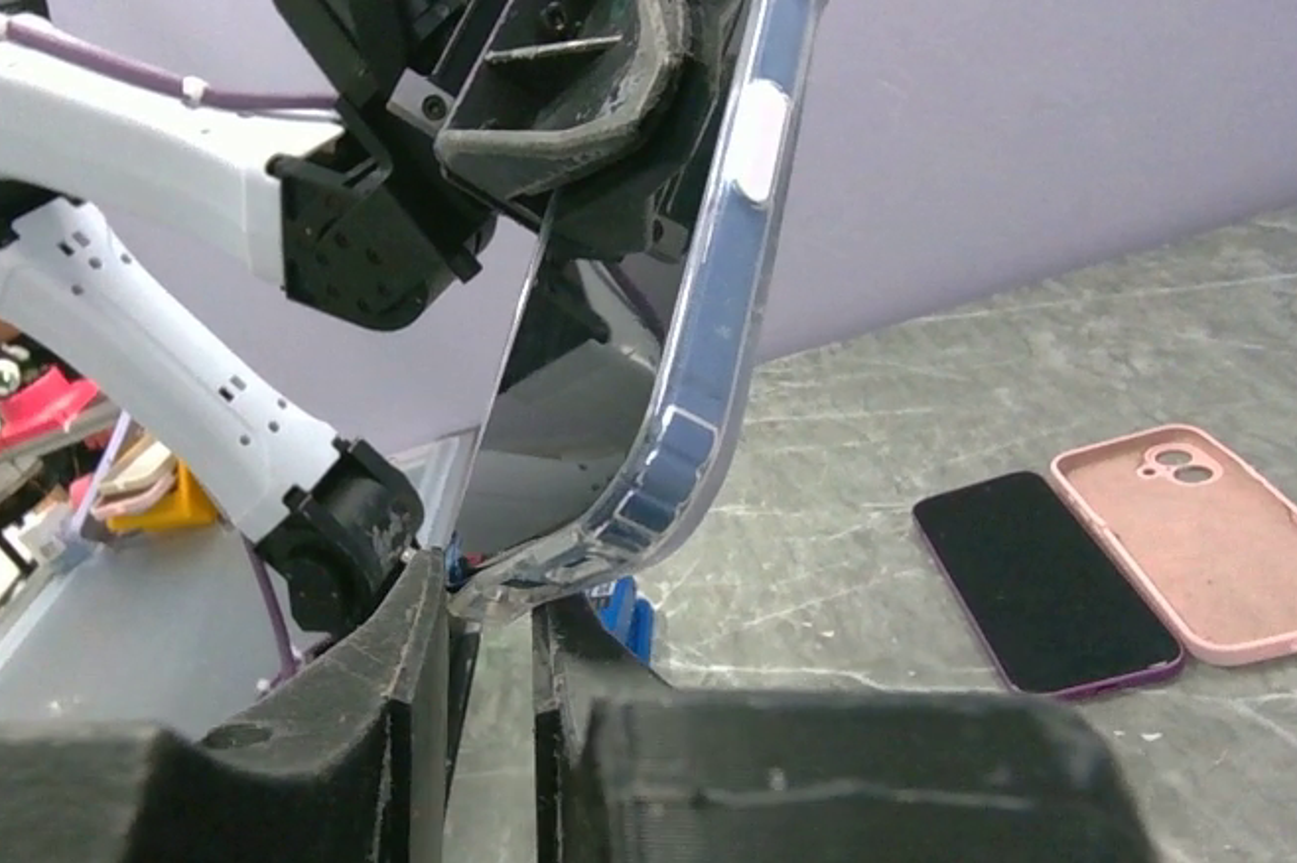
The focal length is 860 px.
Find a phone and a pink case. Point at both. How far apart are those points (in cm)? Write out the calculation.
Phone: at (1077, 639), depth ~ 38.2 cm
Pink case: at (1244, 576), depth ~ 37.7 cm
Difference across the image ~ 7.8 cm
Depth difference = 38.2 - 37.7 = 0.5 cm
Straight-line distance = sqrt(difference across the image**2 + depth difference**2) = sqrt(7.8**2 + 0.5**2) = 7.8 cm
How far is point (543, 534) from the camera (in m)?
0.11
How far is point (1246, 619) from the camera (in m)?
0.36
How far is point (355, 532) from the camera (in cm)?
46.3
